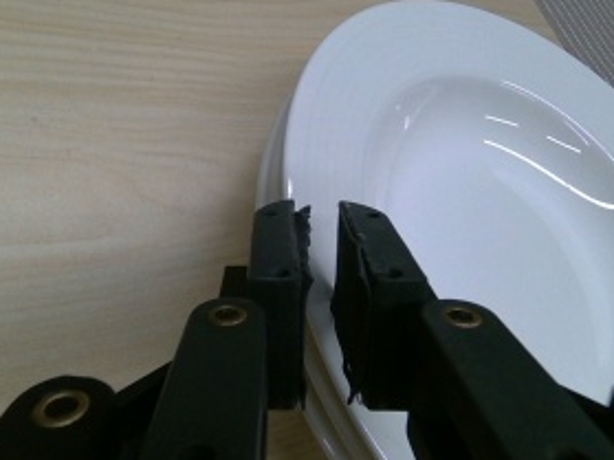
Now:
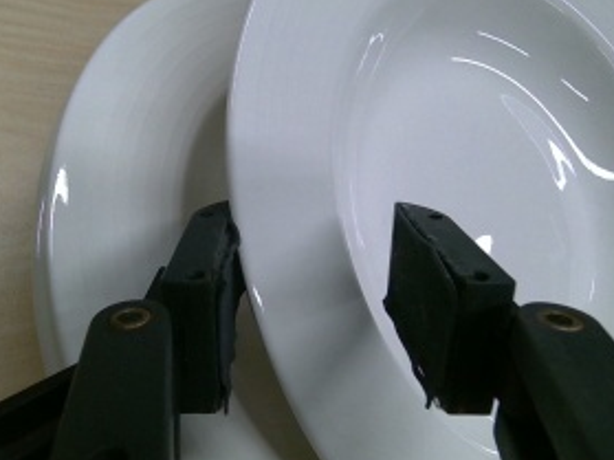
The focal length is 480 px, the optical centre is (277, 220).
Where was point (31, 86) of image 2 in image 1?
[215, 123]
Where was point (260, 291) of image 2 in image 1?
hidden
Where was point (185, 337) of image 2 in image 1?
on the gripper
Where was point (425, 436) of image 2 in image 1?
hidden
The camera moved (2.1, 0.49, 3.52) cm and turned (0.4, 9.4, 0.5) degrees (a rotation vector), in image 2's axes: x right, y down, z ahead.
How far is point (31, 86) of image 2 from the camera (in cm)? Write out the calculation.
In image 1: (215, 123)
Lens distortion: small
With the camera's turn undone = (215, 123) rotated by (-0.4, -9.4, -0.5) degrees = (132, 124)
Parallax in x = 132 - 31 = 101 px
Pixels from centre = 132 - 277 = -145 px
Depth = (focal length * move right - pixels from centre * move ahead) / parallax = (480 * 2.1 - (-145) * 3.52) / 101 = (1008 - (-510.4)) / 101 = 1518.4 / 101 = 15.0 cm
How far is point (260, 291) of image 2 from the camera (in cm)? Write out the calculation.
In image 1: hidden, so can't triangulate
Estimated depth ~ 8.9 cm
